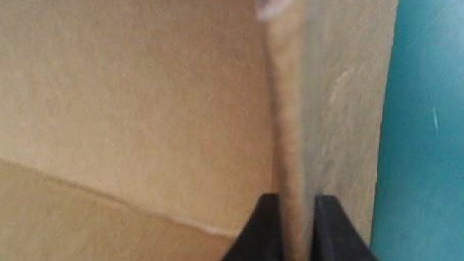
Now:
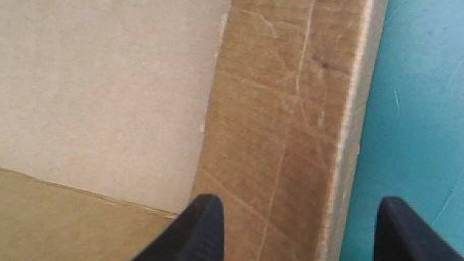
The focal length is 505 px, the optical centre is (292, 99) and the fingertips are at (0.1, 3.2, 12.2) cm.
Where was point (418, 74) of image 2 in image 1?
[463, 91]
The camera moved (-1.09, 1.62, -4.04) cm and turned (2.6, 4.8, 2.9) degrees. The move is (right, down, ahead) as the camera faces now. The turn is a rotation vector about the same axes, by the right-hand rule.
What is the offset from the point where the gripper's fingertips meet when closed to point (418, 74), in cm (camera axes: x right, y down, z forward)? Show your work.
Same point in image 1: (463, 91)
Lens distortion: small
Corrected for the turn = (463, 91) rotated by (-2.6, -4.8, -2.9) degrees = (417, 106)
Disparity in y = 106 - 74 = 32 px
Pixels from centre = 106 - 99 = 7 px
Depth = (focal length * move down - pixels from centre * move ahead) / disparity = (505 * 1.62 - 7 * (-4.04)) / 32 = (818.1 - (-28.28)) / 32 = 846.38 / 32 = 26.4 cm
Right of the camera = (x - centre x) * depth / focal length = (418 - 292) * 26.4 / 505 = 6.6 cm
Down from the camera = (y - centre y) * depth / focal length = (74 - 99) * 26.4 / 505 = -1.3 cm
Offset = (right, down, depth) - fingertips = (6.6, -1.3, 26.4) - (0.1, 3.2, 12.2) = (6.5, -4.5, 14.2) cm
Between the fingers? no
